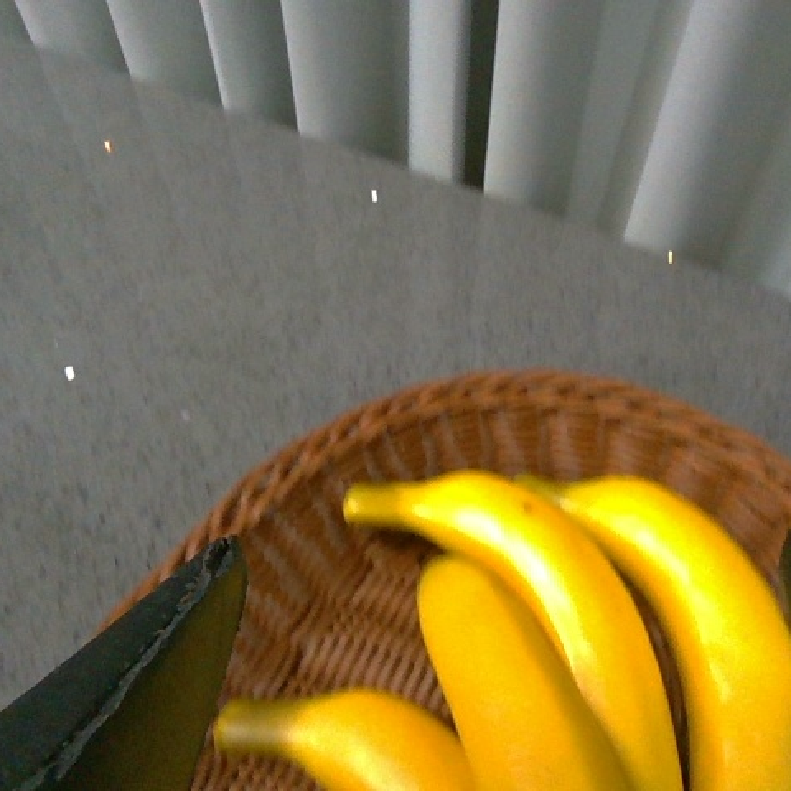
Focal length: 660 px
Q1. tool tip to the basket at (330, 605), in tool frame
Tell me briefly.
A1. 0.053 metres left, 0.134 metres down and 0.113 metres forward.

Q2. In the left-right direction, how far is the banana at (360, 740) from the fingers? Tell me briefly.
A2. 0.032 metres left to line up with the banana at (360, 740).

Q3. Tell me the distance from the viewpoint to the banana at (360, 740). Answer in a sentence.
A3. That's 0.200 metres.

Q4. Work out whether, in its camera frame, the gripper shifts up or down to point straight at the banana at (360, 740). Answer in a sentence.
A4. Go down.

